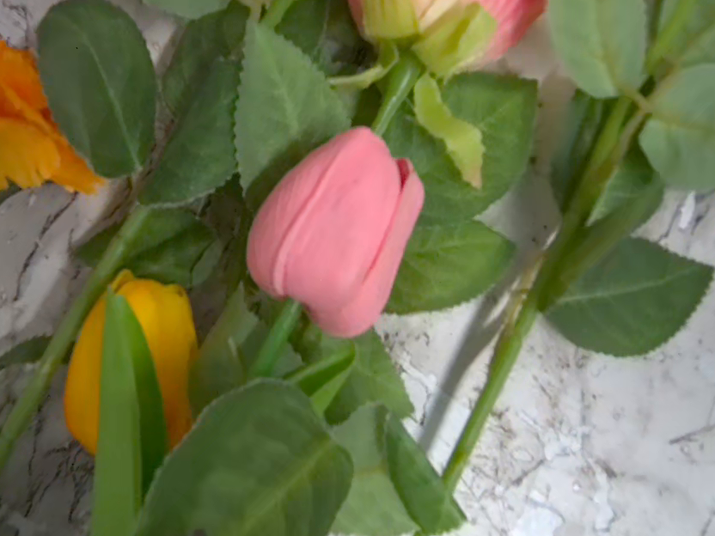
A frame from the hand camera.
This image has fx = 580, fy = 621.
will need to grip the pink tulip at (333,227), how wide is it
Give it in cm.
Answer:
Approx. 3.3 cm
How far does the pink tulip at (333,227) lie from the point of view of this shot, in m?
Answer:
Approx. 0.128 m
